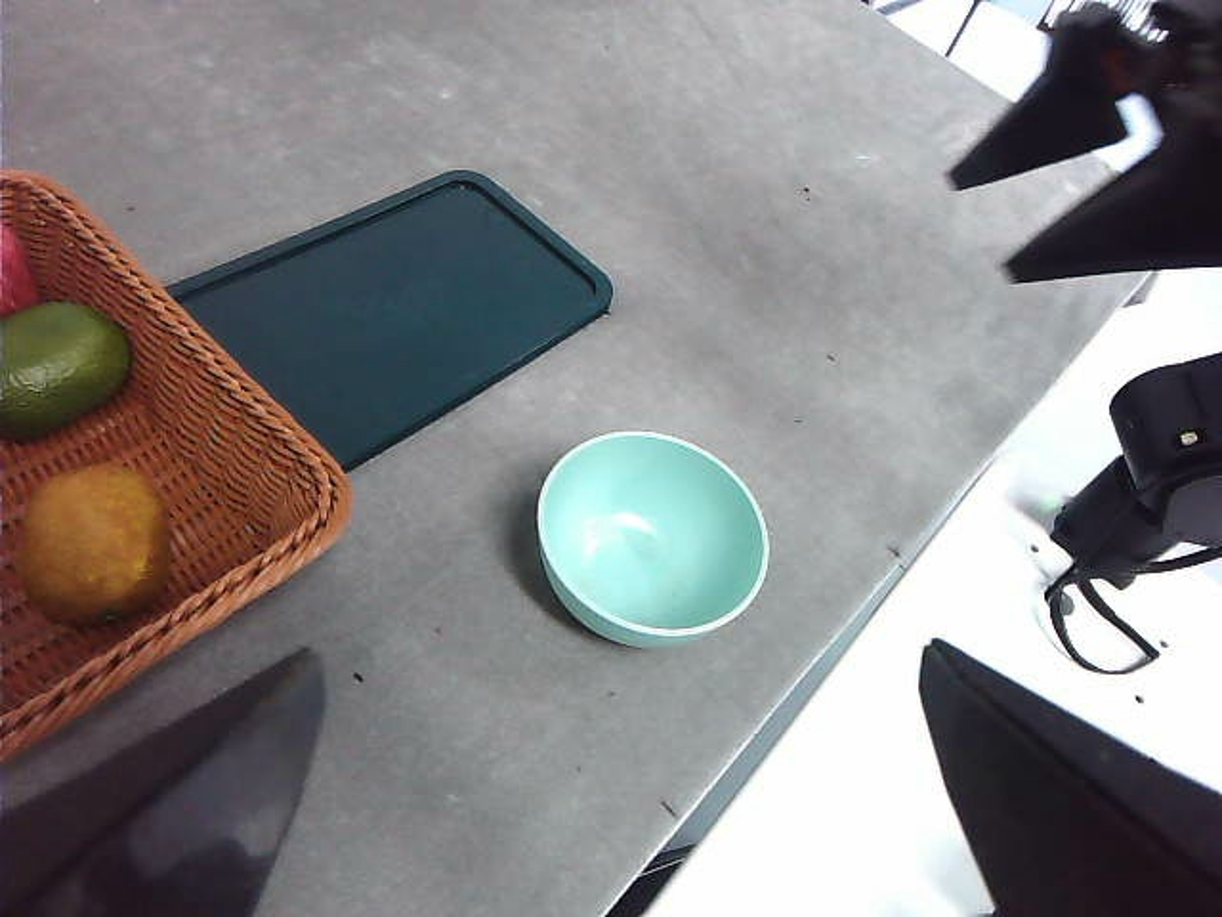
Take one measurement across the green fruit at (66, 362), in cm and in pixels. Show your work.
True span ~ 5.9 cm
Edge pixels: (66, 302), (66, 425)
Span in pixels = 425 - 302 = 123 px
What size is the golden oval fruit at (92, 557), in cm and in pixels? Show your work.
True span ~ 6.8 cm
Edge pixels: (92, 467), (92, 623)
Span in pixels = 623 - 467 = 156 px
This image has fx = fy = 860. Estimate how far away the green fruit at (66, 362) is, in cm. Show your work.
Depth = focal length * true span / span in pixels = 860 * 5.9 / 123 = 41.3 cm
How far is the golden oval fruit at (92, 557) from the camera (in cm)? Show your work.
Depth = focal length * true span / span in pixels = 860 * 6.8 / 156 = 37.5 cm
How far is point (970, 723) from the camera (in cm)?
10.5
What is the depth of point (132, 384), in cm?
45.2
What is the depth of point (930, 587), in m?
0.525
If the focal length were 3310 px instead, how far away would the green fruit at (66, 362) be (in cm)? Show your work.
Depth = focal length * true span / span in pixels = 3310 * 5.9 / 123 = 158.8 cm
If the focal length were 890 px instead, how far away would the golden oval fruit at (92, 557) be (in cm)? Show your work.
Depth = focal length * true span / span in pixels = 890 * 6.8 / 156 = 38.8 cm
